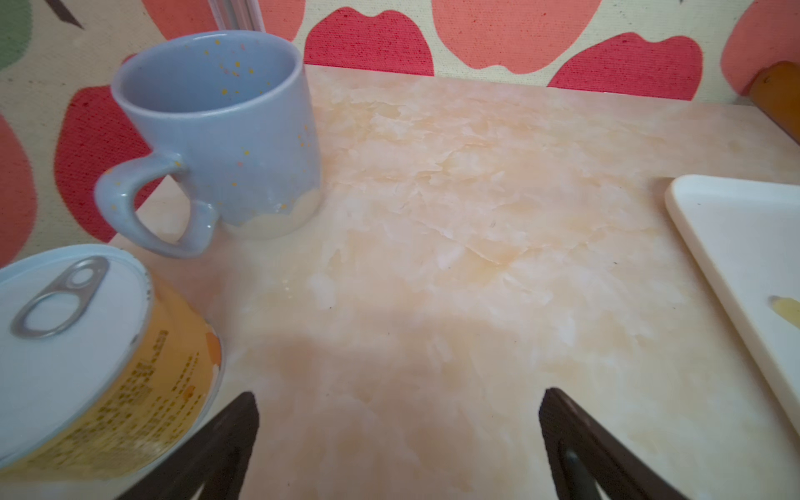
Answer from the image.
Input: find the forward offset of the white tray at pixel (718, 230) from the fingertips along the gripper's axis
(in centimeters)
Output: 13.4
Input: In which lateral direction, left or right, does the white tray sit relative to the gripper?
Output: right
